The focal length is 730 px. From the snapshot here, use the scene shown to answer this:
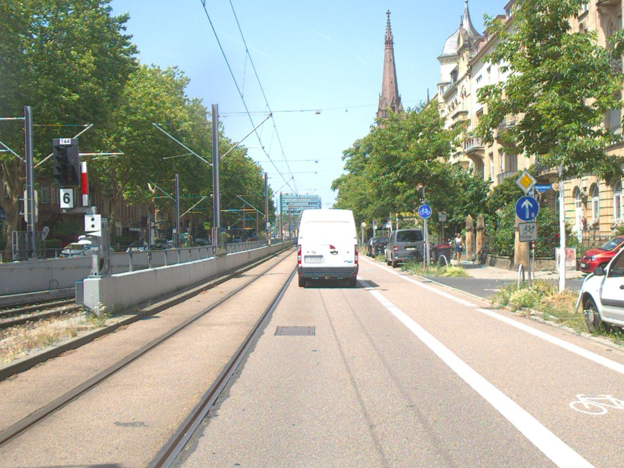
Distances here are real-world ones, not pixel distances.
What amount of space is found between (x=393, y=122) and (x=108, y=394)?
29640 mm

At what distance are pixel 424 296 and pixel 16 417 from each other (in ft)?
48.8

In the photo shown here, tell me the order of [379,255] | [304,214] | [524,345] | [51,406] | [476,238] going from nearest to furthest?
[51,406]
[524,345]
[304,214]
[476,238]
[379,255]

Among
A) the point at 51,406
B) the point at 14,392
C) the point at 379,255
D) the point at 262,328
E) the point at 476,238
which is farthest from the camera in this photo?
the point at 379,255

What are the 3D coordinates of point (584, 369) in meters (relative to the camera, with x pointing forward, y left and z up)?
(8.69, -3.28, -1.55)

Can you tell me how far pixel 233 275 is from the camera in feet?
103

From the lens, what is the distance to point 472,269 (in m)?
33.4

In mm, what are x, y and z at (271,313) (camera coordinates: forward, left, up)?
(15700, 868, -1627)

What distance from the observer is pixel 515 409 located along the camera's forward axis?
6.76 m

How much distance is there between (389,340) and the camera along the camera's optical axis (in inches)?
444

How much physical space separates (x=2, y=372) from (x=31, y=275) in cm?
2460

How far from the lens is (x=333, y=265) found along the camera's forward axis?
924 inches

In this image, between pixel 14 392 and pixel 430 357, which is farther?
pixel 430 357

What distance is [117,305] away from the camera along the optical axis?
14.9 meters

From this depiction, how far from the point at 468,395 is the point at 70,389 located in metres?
4.14

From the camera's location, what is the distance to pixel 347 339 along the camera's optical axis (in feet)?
37.2

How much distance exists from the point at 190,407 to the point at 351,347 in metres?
4.22

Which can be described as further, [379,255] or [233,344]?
[379,255]

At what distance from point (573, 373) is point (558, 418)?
94.0 inches

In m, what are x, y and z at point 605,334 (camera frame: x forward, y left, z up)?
(11.62, -4.73, -1.55)

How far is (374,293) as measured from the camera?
21.1 m

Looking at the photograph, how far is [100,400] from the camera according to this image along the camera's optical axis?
714cm

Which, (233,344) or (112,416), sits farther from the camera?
(233,344)
